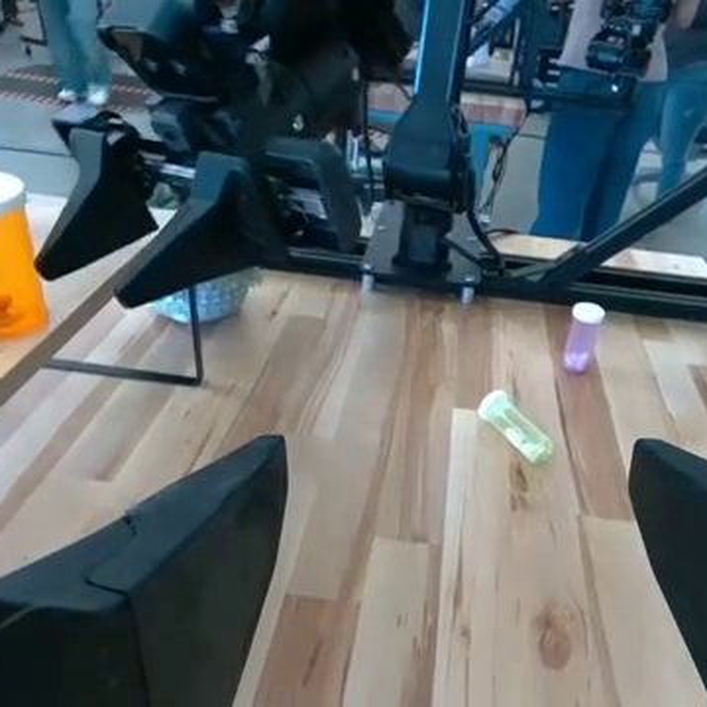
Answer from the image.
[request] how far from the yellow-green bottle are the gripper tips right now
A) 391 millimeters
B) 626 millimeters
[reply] A
